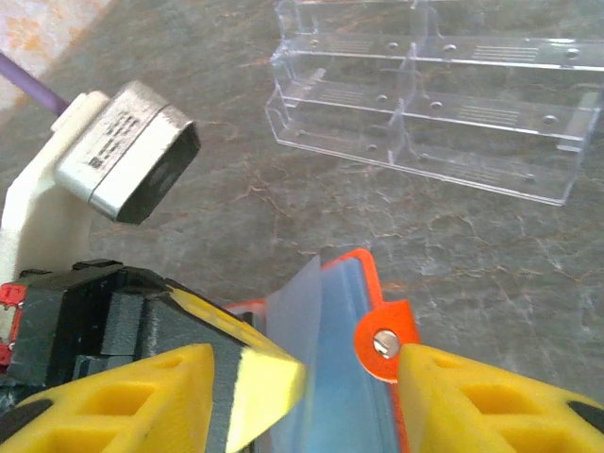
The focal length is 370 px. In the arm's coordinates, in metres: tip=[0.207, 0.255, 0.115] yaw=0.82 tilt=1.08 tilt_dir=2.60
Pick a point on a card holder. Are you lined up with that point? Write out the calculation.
Card holder: pixel (363, 274)
Spot straight below the gripper: (375, 406)
Offset right in the image ≈ 0.001 m
Offset up in the image ≈ 0.060 m
Image right, in the arm's axes = (cos(yaw), sin(yaw)) = (cos(0.82), sin(0.82)) = (0.682, 0.731)
Image up, in the arm's axes = (-sin(yaw), cos(yaw)) = (-0.731, 0.682)
Move = offset right × image right + offset up × image up = 0.001 × (0.682, 0.731) + 0.060 × (-0.731, 0.682) = (-0.043, 0.042) m
Target = tip + move = (0.207, 0.255) + (-0.043, 0.042) = (0.164, 0.297) m
Distance to move = √((-0.043)² + 0.042²) = 0.060 m
Lined up (within 0.02 m)? 0.060 ≥ 0.02, so no
